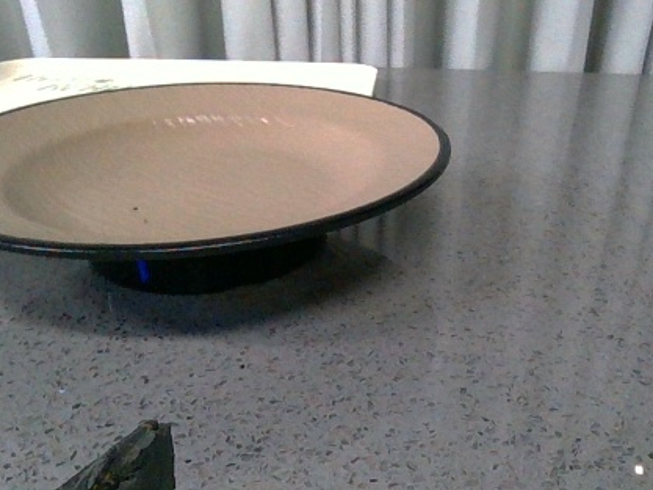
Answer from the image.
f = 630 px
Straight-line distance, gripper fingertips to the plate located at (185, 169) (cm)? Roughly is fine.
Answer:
27 centimetres.
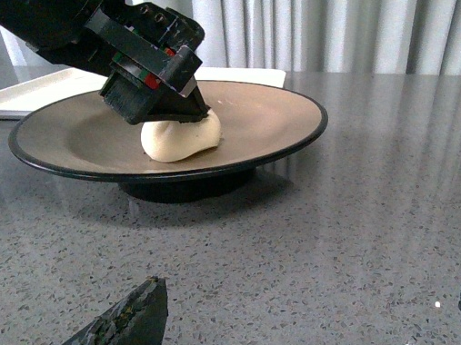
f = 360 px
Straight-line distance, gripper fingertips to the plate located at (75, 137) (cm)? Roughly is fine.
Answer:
24 centimetres.
